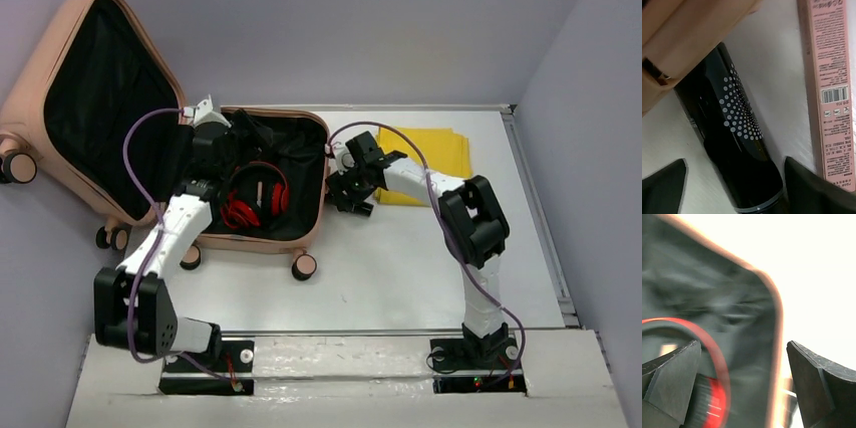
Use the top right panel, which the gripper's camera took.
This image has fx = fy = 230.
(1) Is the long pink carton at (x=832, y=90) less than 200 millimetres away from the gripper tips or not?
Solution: Yes
